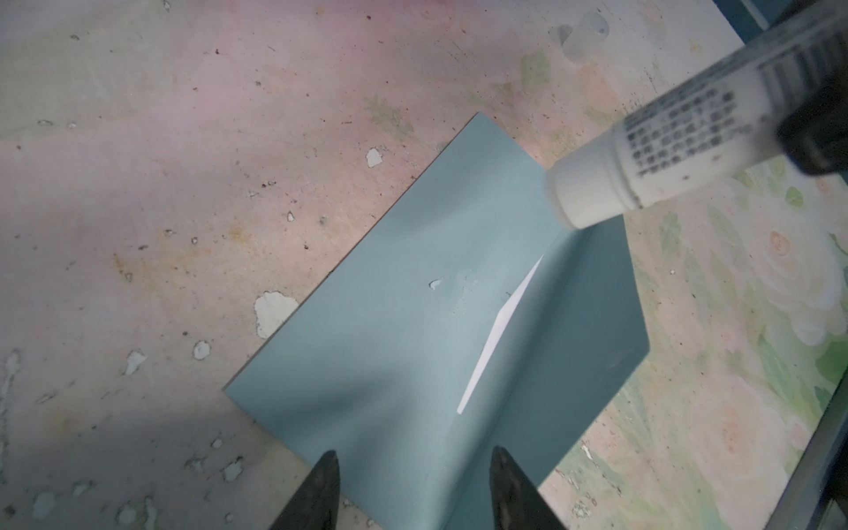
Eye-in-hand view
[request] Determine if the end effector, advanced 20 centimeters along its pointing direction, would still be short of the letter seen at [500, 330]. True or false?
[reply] false
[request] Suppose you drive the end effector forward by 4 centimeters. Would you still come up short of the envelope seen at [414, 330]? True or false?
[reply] true
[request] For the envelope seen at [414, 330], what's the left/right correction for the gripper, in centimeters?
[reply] 0.2 centimeters to the right
